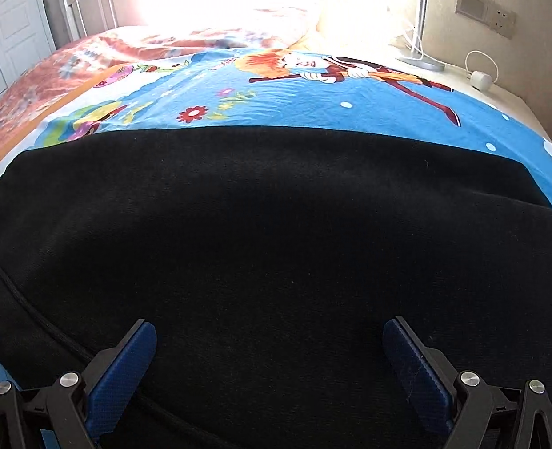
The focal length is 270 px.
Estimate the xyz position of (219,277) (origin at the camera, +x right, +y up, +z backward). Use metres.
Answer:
(-0.025, -0.023, -0.118)

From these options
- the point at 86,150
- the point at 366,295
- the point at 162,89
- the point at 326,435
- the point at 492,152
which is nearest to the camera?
the point at 326,435

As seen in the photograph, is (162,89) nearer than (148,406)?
No

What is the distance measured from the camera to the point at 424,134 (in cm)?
22.7

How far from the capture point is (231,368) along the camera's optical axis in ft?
0.305

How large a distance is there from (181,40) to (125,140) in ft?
1.818

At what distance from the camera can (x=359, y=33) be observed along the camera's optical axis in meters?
0.624

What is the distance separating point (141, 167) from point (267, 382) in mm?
154

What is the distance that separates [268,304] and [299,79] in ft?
0.968

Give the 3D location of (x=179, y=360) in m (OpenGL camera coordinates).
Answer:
(-0.038, -0.054, -0.095)

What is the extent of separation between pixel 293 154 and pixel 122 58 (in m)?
0.756

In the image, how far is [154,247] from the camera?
5.07 inches

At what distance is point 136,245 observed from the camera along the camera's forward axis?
130mm

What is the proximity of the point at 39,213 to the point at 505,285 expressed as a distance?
312mm

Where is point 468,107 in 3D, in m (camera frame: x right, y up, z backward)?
(0.261, 0.165, -0.282)

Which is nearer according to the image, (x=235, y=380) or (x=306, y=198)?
(x=235, y=380)

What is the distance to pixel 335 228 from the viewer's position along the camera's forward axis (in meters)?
0.129

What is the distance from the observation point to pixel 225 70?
0.356m

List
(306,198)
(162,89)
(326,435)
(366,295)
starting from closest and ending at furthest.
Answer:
(326,435)
(366,295)
(306,198)
(162,89)

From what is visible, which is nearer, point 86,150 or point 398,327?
point 398,327

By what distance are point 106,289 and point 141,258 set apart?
0.025m

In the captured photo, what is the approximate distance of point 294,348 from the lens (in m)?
0.098

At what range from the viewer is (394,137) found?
0.174 meters
